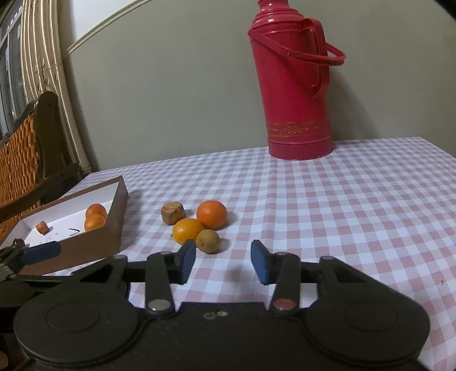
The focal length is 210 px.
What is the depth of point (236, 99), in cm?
52.7
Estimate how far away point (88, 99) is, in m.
0.63
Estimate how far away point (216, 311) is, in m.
0.06
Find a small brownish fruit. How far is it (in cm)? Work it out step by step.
Location: (173, 211)
Edges: (162, 218), (183, 207)
Size in the image = √((183 − 162)² + (218 − 207)²) = 24 px
Actual size ≈ 3.4 cm
Distance = focal length × actual size ÷ size in the image = 210 × 3.4 ÷ 24 = 29.8 cm
